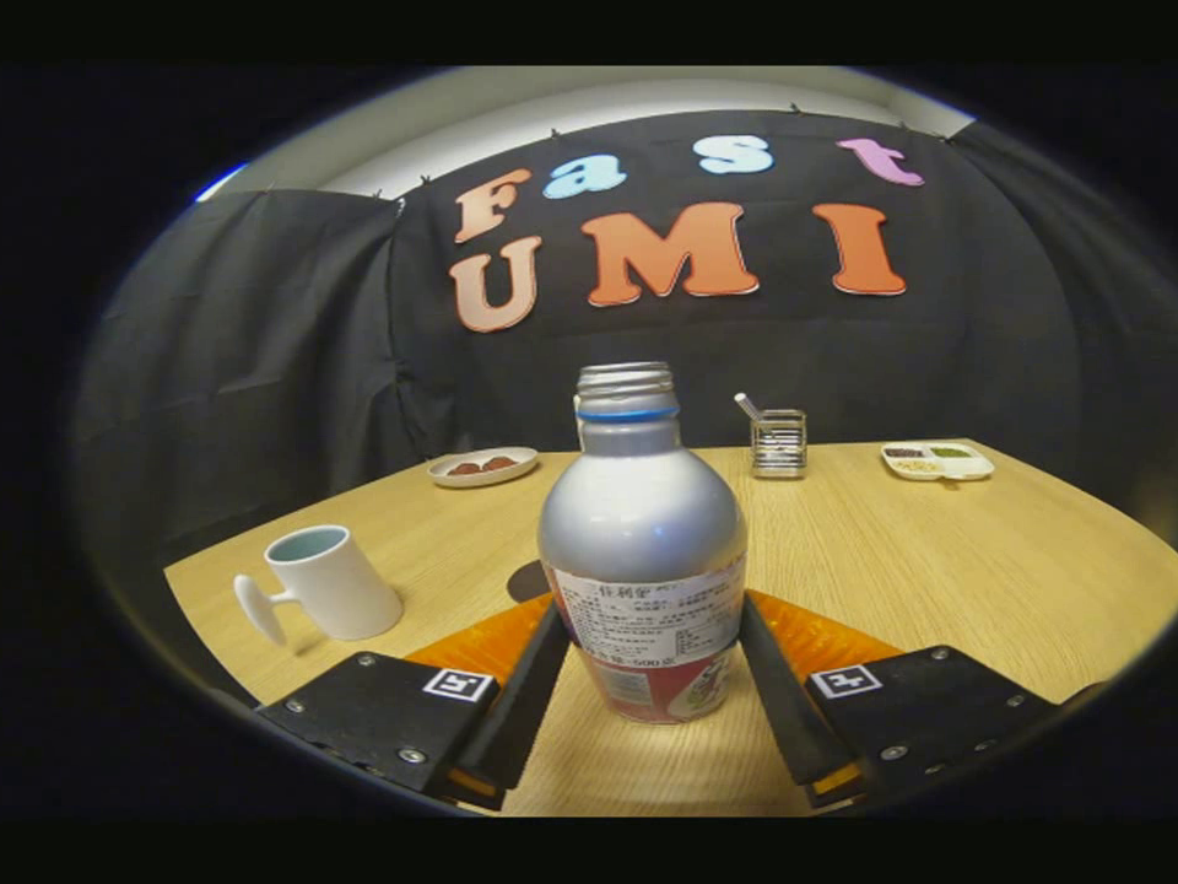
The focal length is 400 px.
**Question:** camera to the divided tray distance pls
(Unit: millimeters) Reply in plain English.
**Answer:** Roughly 486 millimetres.

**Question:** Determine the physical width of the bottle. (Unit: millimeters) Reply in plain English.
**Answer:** I'd put it at 61 millimetres.

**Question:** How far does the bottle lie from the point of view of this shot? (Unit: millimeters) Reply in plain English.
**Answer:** That's 101 millimetres.

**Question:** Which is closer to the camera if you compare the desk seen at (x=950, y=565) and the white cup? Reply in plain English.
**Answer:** The nearer one is the white cup.

